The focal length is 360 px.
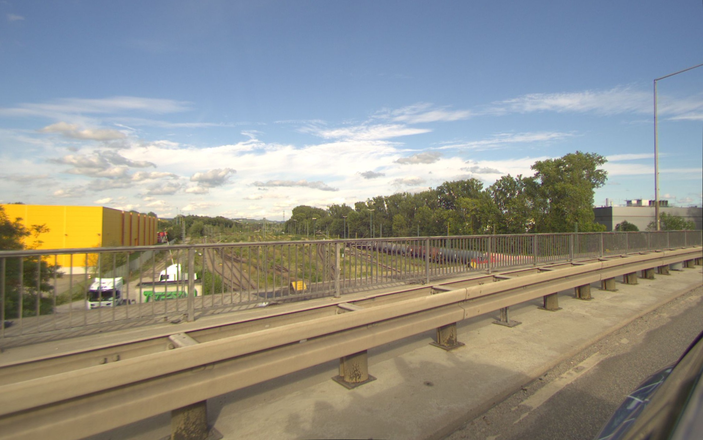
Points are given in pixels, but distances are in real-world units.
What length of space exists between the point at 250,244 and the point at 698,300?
810 cm

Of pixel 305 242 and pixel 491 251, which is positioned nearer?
pixel 305 242

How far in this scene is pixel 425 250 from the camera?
797 cm

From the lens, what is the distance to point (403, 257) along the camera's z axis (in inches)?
294

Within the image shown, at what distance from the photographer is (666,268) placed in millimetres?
9535

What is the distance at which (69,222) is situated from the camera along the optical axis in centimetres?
7466

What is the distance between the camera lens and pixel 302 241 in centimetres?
587

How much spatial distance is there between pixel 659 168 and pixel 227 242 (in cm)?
2187

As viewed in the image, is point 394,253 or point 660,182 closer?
point 394,253

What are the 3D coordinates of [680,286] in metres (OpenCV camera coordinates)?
(7.12, 1.45, 7.76)

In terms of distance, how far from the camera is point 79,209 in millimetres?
75376

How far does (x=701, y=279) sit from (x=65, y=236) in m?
93.1

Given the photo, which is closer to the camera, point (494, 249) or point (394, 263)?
point (394, 263)

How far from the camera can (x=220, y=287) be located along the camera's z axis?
53.4m

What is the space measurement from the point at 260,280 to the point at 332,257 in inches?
2432

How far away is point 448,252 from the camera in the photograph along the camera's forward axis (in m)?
8.38

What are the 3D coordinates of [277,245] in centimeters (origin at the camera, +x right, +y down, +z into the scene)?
(-107, 44, 561)

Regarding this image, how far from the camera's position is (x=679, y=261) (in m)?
10.4

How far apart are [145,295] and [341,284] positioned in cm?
3140

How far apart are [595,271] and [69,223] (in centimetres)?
9196

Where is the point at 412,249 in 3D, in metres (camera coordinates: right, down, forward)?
(1.38, 0.68, 7.63)

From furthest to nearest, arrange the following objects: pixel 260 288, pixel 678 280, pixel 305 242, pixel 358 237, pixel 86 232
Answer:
pixel 86 232 > pixel 260 288 > pixel 678 280 > pixel 358 237 > pixel 305 242

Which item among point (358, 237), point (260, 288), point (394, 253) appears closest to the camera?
point (358, 237)
